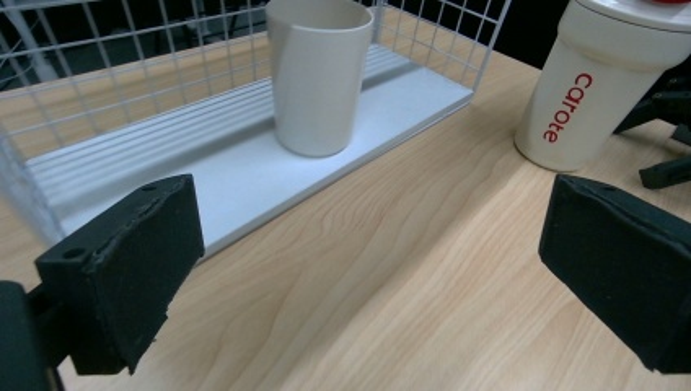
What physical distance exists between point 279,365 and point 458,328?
0.351 feet

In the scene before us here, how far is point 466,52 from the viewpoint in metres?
0.504

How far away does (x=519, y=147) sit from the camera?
344 mm

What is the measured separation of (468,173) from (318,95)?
0.514 ft

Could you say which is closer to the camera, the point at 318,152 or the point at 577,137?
the point at 318,152

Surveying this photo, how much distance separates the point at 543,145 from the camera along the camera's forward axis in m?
0.319

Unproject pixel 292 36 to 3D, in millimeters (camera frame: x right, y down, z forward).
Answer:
(-33, -98, 217)

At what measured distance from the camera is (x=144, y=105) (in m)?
0.338

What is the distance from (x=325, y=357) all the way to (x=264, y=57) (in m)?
0.357

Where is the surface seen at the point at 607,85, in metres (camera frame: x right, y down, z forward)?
(0.198, -0.084, 0.266)

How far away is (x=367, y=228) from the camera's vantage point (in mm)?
259

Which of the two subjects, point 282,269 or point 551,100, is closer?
point 282,269

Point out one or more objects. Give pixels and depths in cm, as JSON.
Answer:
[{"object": "plain cream cup", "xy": [316, 77], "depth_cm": 23.3}]

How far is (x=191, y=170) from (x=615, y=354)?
0.997 feet

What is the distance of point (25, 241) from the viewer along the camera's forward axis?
22.2 cm

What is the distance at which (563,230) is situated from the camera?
79 mm

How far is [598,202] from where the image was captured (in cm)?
7.0

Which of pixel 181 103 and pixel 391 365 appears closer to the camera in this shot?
pixel 391 365
